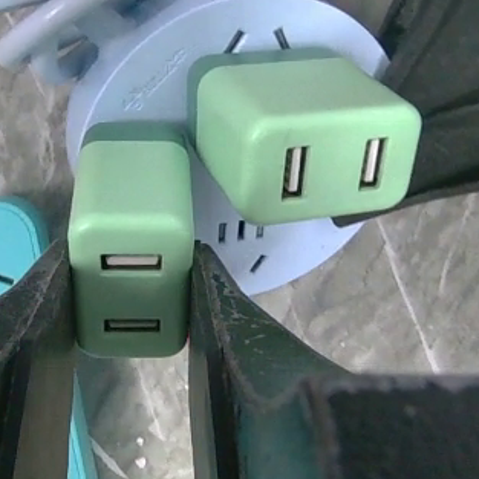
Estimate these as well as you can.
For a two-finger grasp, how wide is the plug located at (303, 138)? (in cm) approx. 5.3 cm
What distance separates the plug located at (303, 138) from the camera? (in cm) approx. 12.8 cm
